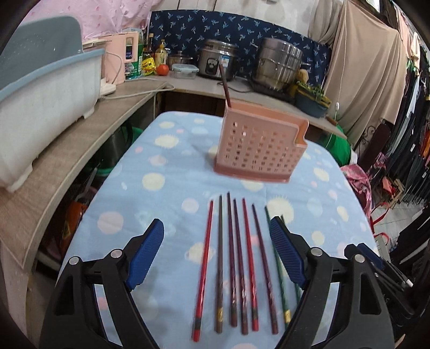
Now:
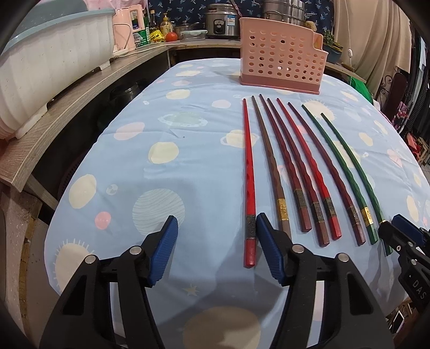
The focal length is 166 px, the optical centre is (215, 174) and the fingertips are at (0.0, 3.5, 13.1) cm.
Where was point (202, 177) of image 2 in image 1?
[168, 286]
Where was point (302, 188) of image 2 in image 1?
[238, 299]
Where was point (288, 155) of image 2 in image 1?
[234, 272]
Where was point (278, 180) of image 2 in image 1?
[221, 294]
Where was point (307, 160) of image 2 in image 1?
[248, 276]
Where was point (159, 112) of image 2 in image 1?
[135, 206]
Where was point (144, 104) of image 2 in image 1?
[123, 189]
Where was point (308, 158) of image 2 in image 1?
[250, 274]
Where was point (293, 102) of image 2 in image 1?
[257, 202]
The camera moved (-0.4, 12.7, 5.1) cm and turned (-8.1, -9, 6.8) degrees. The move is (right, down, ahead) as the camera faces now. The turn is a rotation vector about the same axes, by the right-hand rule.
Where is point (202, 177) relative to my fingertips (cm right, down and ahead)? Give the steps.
Same point in image 1: (168, 286)
Lens distortion: too large to triangulate
Estimated depth ≈ 15.5 cm
Right of the camera = (x − centre x) × depth / focal length = (202 − 215) × 15.5 / 166 = -1.2 cm
Down from the camera = (y − centre y) × depth / focal length = (177 − 174) × 15.5 / 166 = 0.3 cm
Offset = (right, down, depth) − fingertips = (-1.2, 0.3, 15.5) − (0.0, 3.5, 13.1) = (-1.2, -3.2, 2.4) cm
Between the fingers? no
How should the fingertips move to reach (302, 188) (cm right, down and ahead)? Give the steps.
Same point in image 1: (238, 299)
Lens distortion: too large to triangulate
Estimated depth ≈ 14.3 cm
Right of the camera ≈ 8.4 cm
Down from the camera ≈ 1.4 cm
Offset = (right, down, depth) − fingertips = (8.4, 1.4, 14.3) − (0.0, 3.5, 13.1) = (8.4, -2.1, 1.2) cm
Between the fingers? no
